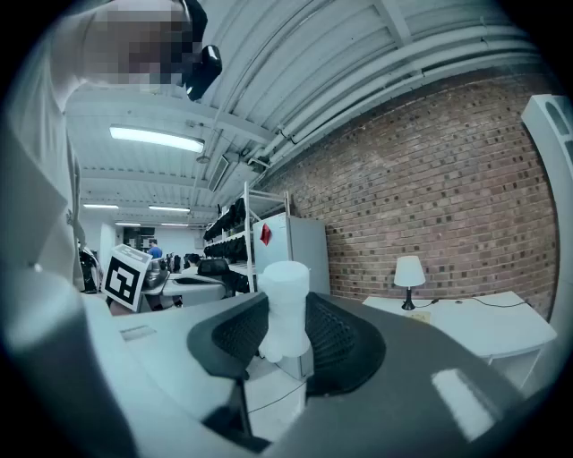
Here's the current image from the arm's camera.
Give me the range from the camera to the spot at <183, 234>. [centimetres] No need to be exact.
438 centimetres
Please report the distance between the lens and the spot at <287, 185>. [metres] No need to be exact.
1.92 metres
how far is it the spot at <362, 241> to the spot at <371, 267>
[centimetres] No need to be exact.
23 centimetres
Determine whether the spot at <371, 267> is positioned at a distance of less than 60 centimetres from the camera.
no
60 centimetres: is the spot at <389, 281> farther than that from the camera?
yes
